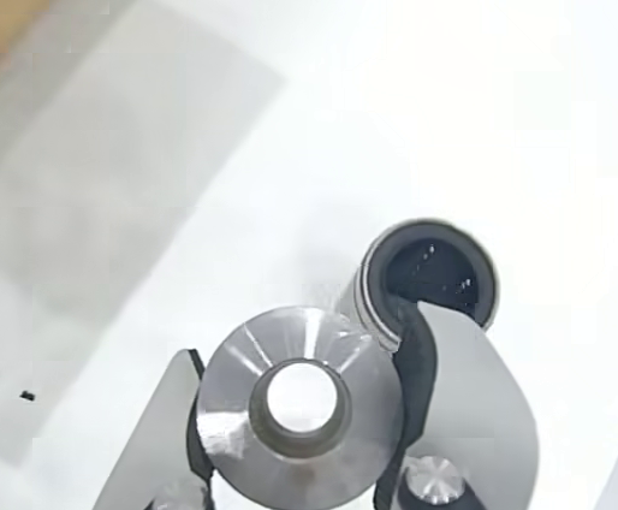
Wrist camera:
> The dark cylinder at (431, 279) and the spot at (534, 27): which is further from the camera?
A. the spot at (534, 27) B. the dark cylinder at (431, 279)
A
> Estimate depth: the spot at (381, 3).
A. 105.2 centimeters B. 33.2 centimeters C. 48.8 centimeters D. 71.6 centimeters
B
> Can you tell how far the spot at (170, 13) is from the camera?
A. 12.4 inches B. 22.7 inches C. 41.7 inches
A
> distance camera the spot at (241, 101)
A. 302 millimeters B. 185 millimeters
A
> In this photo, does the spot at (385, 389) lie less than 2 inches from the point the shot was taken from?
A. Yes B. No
B
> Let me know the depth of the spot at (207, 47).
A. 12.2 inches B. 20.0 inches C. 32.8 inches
A
